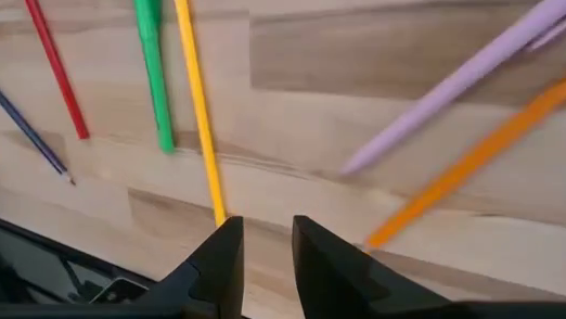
> After giving the photo a quarter turn to the left, is the gripper above or below the orange pencil at column 537, row 111?
below
> Sorting the image centre and the orange pencil at column 537, row 111 by x ascending, which comes first, the object or the centre?
the centre
> If I slice the image with a vertical cut through the gripper, which piece, left or right, would contain the pale pink pen at column 551, row 17?
right
